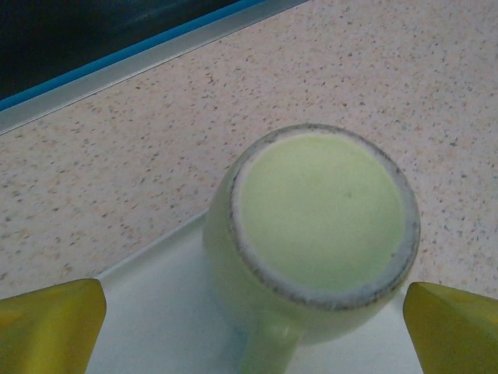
- The white tray located at (165, 326) stays put while the pale green mug is moved to it. Is that move closer to the camera or farther from the camera?
- Farther.
- To get to the white tray located at (165, 326), must the pale green mug move right or left in the picture?
- Left.
